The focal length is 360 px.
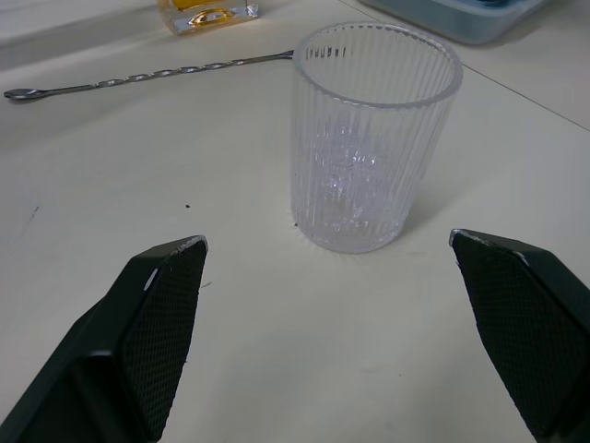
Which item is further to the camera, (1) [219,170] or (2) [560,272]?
(1) [219,170]

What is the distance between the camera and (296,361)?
159 millimetres

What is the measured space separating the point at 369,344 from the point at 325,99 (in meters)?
0.108

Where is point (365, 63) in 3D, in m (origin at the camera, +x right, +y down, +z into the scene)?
(0.036, -0.076, 0.177)

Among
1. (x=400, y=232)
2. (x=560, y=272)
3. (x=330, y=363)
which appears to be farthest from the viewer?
(x=400, y=232)

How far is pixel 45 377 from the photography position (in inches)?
2.17

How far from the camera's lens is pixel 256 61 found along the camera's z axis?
31.6 centimetres

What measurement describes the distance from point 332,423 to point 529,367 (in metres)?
0.095

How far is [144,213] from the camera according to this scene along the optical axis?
20.9 cm

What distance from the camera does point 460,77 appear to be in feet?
0.461

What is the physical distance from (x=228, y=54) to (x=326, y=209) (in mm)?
216

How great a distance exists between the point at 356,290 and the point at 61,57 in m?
0.324

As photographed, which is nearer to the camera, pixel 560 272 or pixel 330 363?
pixel 560 272

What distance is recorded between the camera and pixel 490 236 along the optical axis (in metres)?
0.090

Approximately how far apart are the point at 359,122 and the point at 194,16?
0.963ft

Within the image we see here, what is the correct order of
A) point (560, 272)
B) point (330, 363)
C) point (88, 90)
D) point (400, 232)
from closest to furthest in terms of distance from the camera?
point (560, 272) < point (330, 363) < point (400, 232) < point (88, 90)

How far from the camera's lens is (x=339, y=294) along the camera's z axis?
0.596ft

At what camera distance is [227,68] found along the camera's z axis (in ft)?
1.009

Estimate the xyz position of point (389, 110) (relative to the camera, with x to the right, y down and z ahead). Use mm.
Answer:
(34, -38, 128)

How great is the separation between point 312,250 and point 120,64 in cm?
24.7

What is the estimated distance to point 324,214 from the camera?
18.1cm

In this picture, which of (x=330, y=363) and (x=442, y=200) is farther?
(x=442, y=200)

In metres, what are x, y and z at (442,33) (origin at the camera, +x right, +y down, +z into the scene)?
(0.140, -0.173, 0.335)
